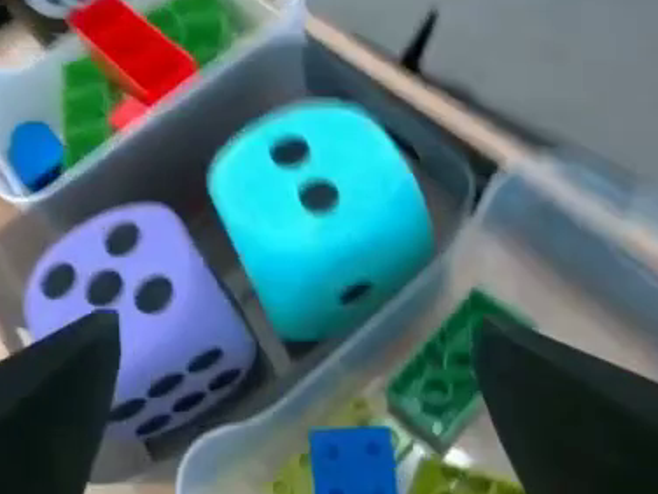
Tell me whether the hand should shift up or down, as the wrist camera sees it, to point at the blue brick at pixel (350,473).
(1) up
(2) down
2
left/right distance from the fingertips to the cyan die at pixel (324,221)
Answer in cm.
2.0cm right
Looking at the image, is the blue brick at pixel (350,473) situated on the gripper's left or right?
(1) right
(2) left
1
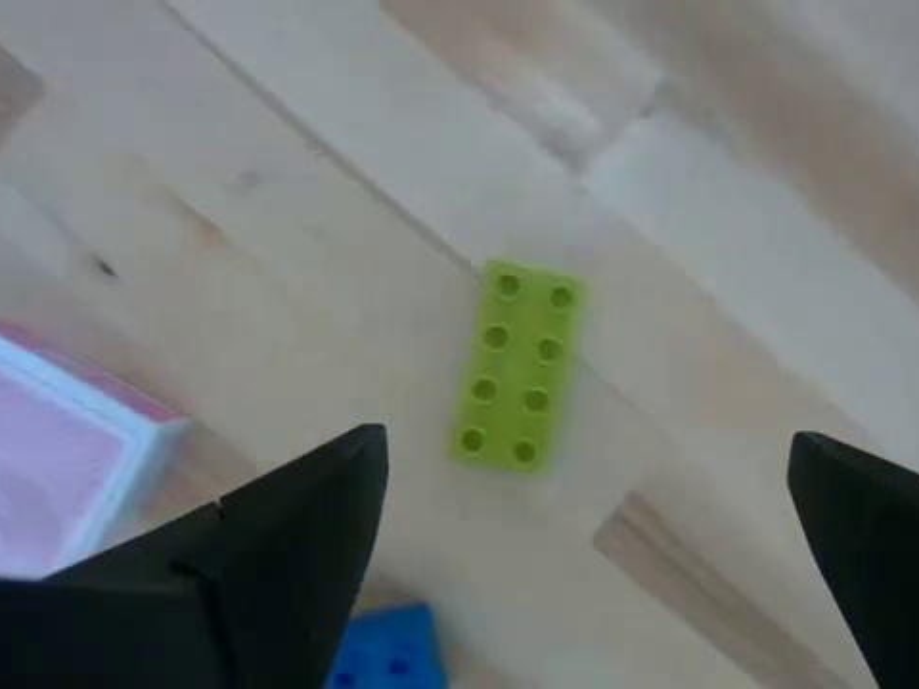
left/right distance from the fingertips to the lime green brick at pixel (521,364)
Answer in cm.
1.5cm left
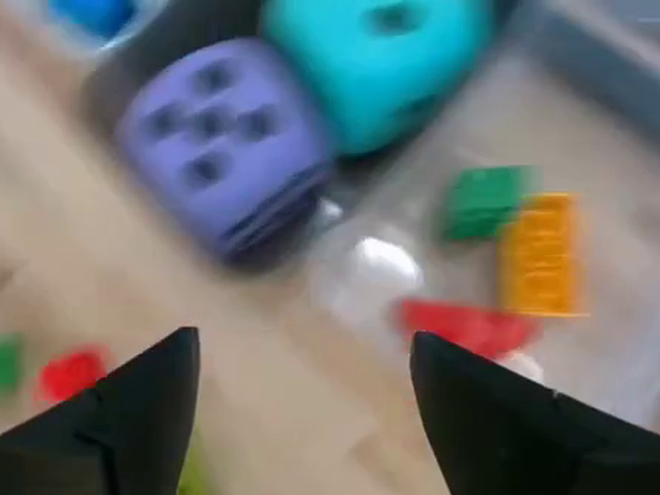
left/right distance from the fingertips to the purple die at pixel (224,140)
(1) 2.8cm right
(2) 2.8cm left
2
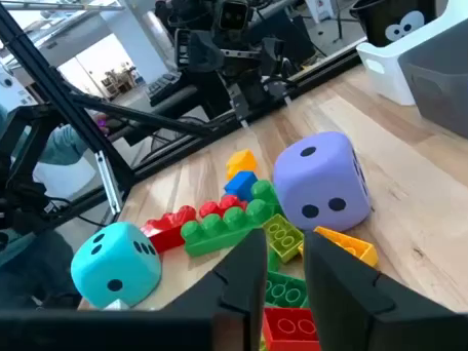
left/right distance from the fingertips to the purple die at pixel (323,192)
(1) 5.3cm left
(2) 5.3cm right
2
